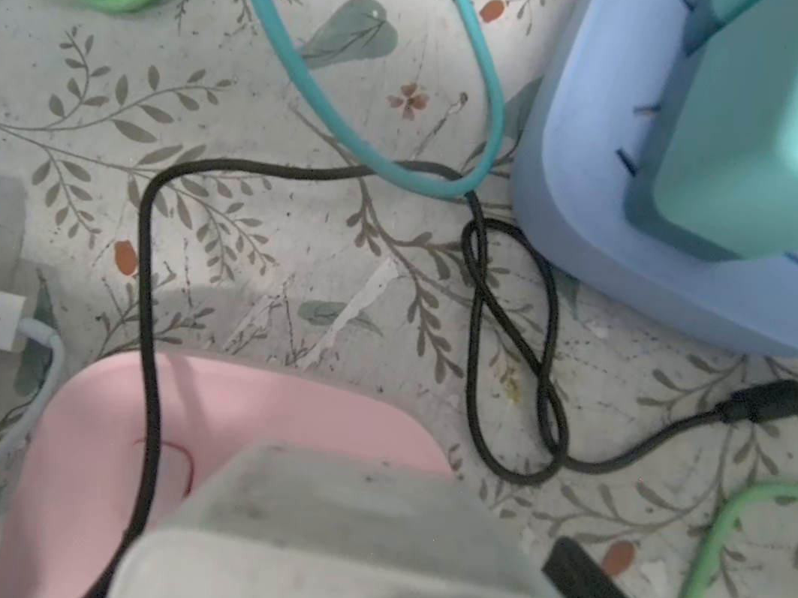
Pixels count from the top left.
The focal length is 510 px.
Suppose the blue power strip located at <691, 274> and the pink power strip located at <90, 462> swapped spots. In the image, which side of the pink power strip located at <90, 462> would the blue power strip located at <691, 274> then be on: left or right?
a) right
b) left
b
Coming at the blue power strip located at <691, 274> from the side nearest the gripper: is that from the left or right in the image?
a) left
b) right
a
